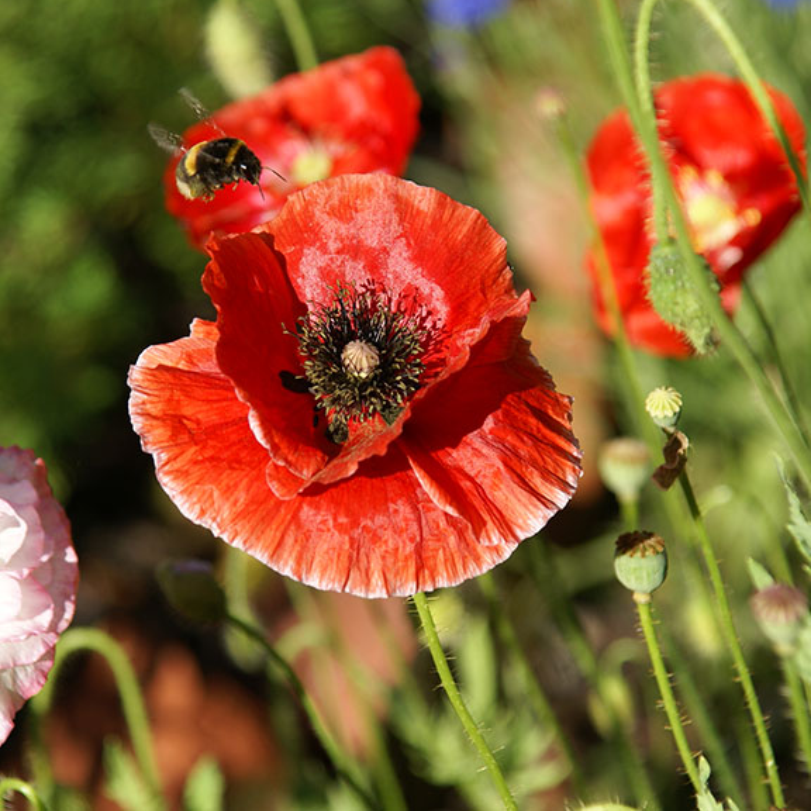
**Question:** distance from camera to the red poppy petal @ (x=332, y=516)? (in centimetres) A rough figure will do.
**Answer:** approx. 30 centimetres

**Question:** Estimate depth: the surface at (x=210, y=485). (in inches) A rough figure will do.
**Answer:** approx. 12 inches

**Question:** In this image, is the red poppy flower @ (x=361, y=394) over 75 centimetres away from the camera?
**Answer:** no

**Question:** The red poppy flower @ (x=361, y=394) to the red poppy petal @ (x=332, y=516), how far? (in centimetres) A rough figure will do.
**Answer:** approx. 3 centimetres

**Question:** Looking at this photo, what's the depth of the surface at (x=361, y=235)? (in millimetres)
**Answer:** approx. 325 millimetres

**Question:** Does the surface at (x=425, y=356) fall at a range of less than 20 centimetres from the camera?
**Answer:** no

